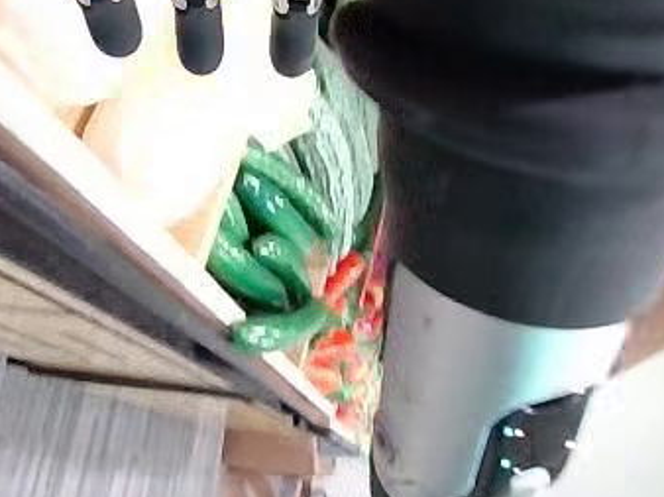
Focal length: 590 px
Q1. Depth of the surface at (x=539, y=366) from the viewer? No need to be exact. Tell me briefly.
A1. Looking through the camera, the surface at (x=539, y=366) is about 4 in away.

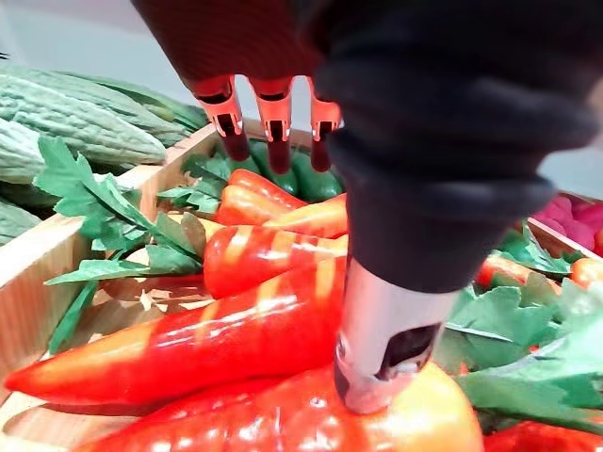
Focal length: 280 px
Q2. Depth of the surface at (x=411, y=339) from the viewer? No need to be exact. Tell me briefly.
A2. Looking through the camera, the surface at (x=411, y=339) is about 3 in away.

